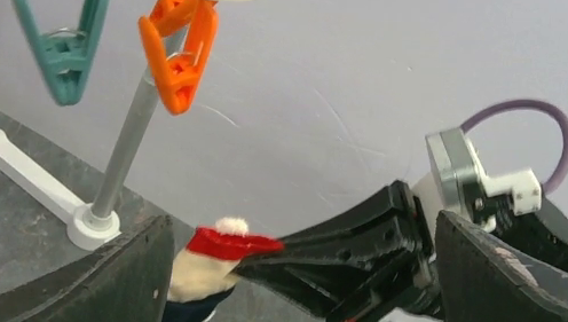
point <270, 234> range from camera (centimeters) ... 77.5
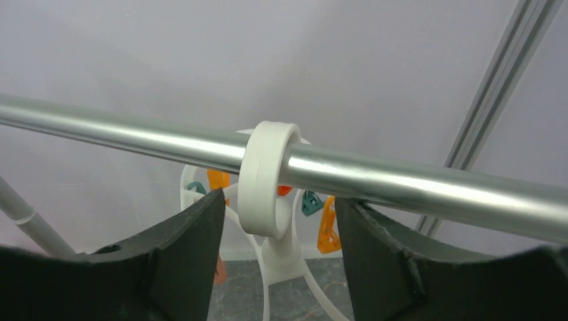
point <110, 21> range from camera (centimeters) ... 36.8
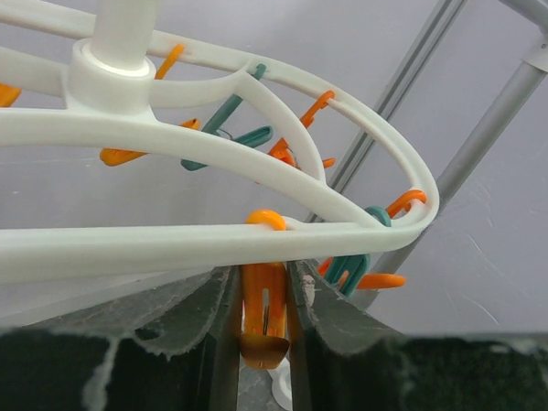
point <10, 372> range from camera (centimeters) ... 3.1
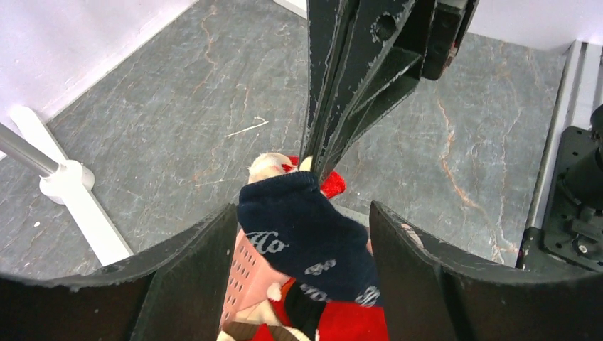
point <323, 323> range from camera (centimeters) ... 30.0
